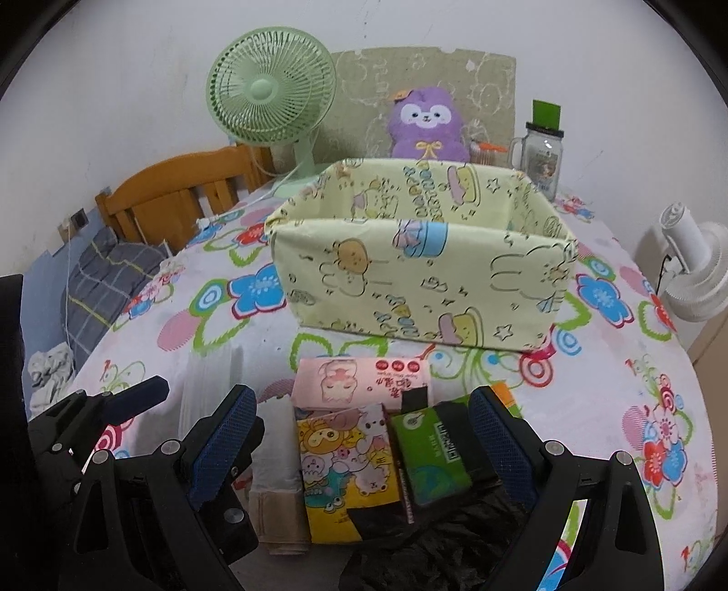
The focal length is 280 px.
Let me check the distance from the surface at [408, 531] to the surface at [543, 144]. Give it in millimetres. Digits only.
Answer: 529
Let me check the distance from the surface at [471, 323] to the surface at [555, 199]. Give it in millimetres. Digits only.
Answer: 439
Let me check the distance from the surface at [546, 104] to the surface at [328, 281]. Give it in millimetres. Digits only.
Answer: 468
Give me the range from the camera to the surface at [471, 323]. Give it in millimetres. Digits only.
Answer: 177
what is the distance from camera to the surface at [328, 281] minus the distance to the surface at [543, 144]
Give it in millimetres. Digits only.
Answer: -153
